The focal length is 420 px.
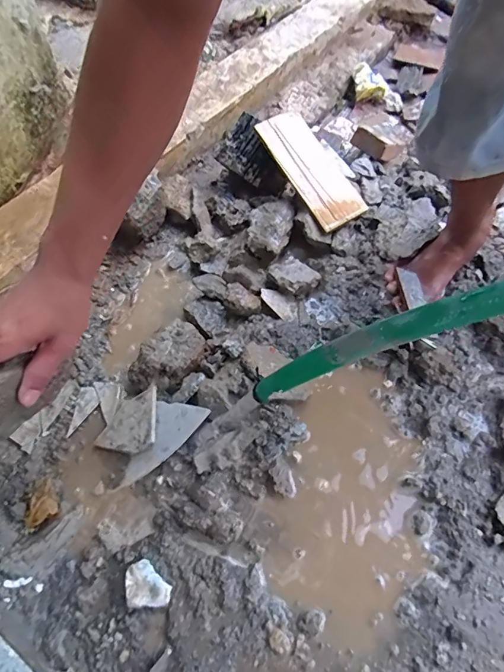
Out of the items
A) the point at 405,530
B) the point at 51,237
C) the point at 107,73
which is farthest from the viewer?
the point at 405,530

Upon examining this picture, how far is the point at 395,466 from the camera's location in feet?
1.829

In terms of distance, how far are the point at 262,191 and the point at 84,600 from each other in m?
0.678

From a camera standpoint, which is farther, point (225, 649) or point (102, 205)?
point (225, 649)

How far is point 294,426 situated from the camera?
1.872ft

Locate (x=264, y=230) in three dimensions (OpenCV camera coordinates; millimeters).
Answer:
(21, -178, 712)

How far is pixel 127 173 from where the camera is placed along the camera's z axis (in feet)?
1.262

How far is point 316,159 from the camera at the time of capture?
2.473 ft

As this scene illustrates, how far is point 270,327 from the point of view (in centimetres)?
65.1

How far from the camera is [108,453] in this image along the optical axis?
0.573 m

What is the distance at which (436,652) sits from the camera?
0.457 metres

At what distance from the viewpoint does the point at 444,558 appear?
0.503 metres

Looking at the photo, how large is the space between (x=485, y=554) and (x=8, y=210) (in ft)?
2.756

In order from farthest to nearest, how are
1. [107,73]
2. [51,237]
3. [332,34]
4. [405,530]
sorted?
[332,34] → [405,530] → [51,237] → [107,73]

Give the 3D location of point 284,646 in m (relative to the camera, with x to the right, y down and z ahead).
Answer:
(0.036, 0.344, 0.468)

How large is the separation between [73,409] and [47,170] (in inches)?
17.08

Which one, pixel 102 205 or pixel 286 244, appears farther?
pixel 286 244

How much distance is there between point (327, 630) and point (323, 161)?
705mm

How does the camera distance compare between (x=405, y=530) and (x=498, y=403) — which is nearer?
(x=405, y=530)

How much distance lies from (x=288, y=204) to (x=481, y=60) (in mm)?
376

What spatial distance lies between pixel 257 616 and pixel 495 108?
1.925ft

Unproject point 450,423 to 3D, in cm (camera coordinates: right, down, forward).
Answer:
(27.0, 11.9, 57.6)

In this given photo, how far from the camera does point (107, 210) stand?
0.390 m
